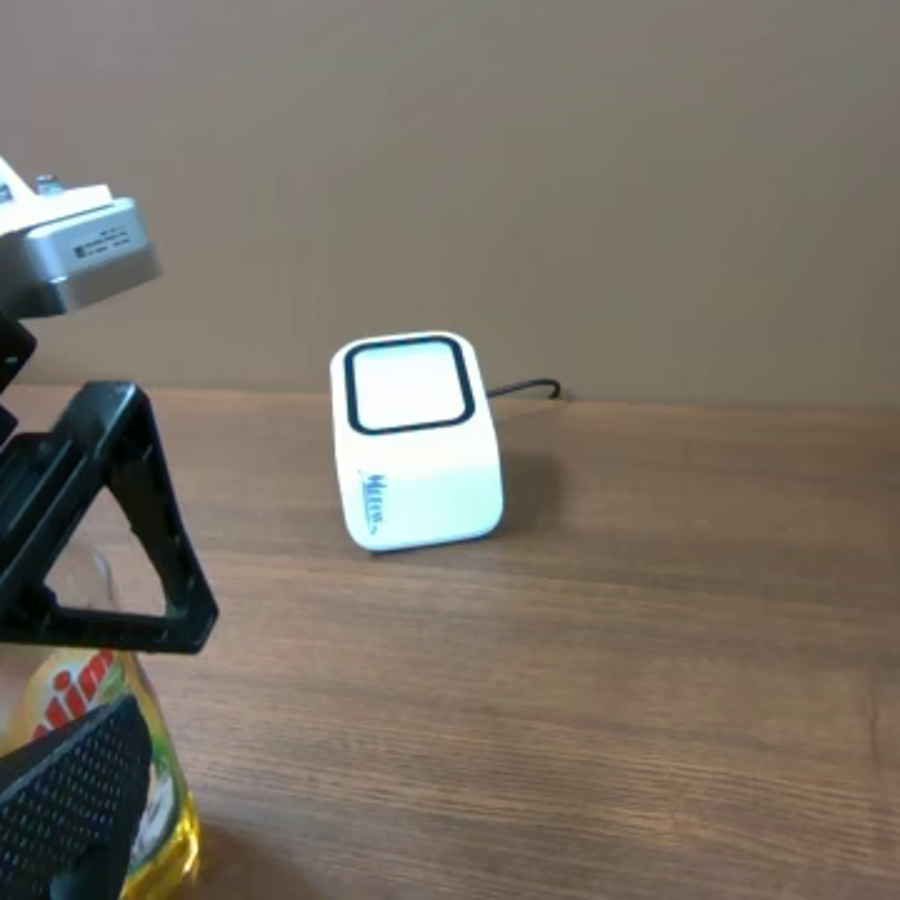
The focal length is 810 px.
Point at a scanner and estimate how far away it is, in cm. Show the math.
Pixel: (416, 448)
Endpoints: (336, 449), (495, 431)
Span in pixels = sqrt((495 - 336)^2 + (449 - 431)^2) = 160 px
True span ≈ 8.8 cm
Distance from the camera = focal length * true span / span in pixels = 810 * 8.8 / 160 = 44.6 cm
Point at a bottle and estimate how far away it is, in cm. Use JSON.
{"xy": [23, 696], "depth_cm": 21.4}
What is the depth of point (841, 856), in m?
0.28
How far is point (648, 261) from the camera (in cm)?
57.8
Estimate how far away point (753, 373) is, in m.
0.60
